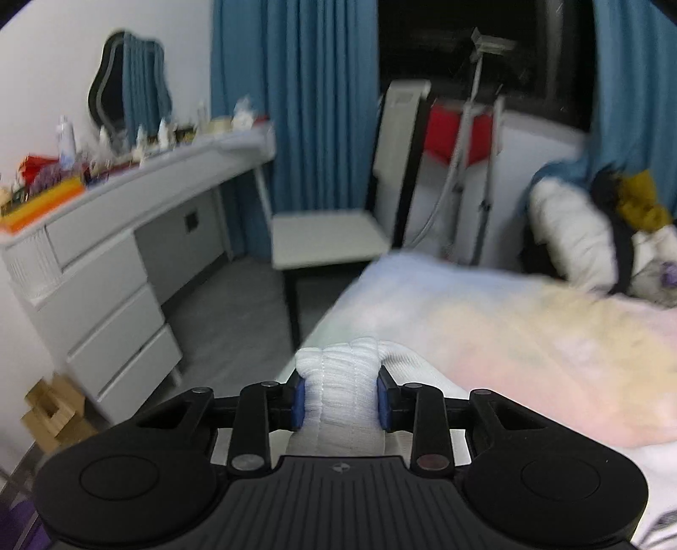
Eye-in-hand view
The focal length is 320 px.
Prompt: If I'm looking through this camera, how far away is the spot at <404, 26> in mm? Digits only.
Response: 1122

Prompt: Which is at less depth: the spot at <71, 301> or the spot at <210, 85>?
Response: spot at <71, 301>

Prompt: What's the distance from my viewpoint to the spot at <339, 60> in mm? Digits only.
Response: 1185

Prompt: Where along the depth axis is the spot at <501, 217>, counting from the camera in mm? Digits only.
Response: 1370

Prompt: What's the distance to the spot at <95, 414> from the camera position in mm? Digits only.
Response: 967

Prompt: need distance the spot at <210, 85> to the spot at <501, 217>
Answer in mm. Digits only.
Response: 1727

